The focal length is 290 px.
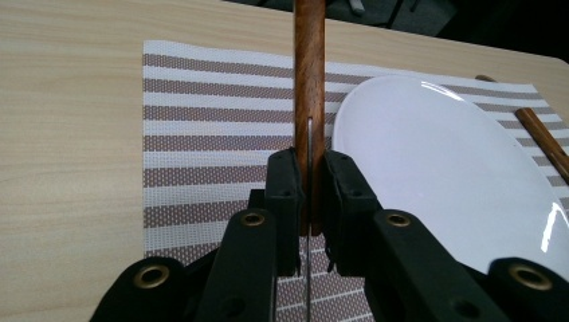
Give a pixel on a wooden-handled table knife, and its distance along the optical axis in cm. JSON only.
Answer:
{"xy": [309, 81], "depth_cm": 9.7}

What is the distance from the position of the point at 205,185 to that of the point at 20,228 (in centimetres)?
8.4

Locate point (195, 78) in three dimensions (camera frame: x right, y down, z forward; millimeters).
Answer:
(-62, -58, 204)

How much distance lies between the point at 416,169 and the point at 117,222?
19.9 centimetres

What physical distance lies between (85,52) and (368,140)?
201 mm

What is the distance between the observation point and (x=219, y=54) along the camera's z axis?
224 millimetres

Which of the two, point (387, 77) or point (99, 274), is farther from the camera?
point (387, 77)

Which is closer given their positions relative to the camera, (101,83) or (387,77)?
(101,83)

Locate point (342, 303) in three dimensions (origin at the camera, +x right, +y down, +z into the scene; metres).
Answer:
(0.032, 0.077, 0.156)

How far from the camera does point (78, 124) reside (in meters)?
0.161

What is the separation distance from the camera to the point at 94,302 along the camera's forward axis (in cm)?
12.3

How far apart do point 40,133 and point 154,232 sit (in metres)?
0.082

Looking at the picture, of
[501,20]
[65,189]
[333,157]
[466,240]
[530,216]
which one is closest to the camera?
[333,157]

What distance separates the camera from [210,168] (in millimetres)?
172

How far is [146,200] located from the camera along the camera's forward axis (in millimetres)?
151

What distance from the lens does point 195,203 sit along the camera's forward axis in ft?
0.521

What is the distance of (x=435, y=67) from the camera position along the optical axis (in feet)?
1.056

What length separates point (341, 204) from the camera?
0.078m
